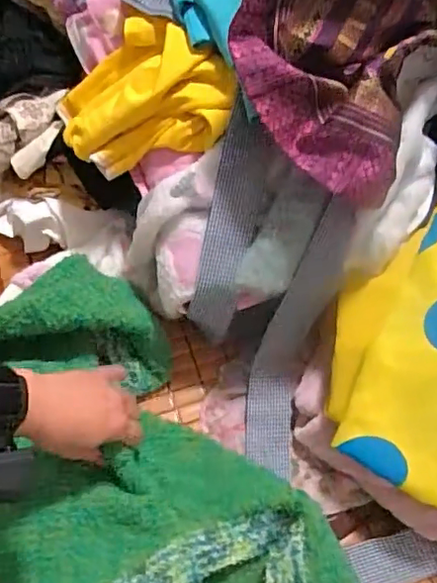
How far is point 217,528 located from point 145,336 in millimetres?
196

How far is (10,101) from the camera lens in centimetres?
63.6

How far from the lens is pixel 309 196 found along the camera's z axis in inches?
20.03

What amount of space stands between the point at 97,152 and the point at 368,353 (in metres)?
0.323

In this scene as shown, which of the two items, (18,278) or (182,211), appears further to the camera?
(18,278)

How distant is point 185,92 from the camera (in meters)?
0.543

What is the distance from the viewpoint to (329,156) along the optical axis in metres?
0.477

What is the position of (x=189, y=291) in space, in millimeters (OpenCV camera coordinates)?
(-27, 0, 539)

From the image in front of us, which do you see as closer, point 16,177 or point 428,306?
point 428,306

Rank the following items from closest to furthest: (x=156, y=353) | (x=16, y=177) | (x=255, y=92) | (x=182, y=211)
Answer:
(x=255, y=92)
(x=182, y=211)
(x=156, y=353)
(x=16, y=177)

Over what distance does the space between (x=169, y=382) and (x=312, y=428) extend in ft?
0.508

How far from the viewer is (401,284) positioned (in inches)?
20.39

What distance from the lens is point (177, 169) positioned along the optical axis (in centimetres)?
56.7

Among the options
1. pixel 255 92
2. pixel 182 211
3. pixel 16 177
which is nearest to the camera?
pixel 255 92

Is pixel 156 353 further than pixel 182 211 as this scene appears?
Yes

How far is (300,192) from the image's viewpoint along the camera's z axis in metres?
0.514

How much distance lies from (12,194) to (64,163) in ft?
0.253

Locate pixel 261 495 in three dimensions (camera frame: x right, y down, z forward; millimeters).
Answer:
(39, 183, 521)

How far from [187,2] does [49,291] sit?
0.305 m

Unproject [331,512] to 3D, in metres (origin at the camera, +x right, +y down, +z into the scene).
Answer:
(0.109, 0.211, 0.552)

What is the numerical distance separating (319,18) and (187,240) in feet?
0.758

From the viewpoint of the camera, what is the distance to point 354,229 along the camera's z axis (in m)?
0.511

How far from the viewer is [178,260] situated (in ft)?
1.770
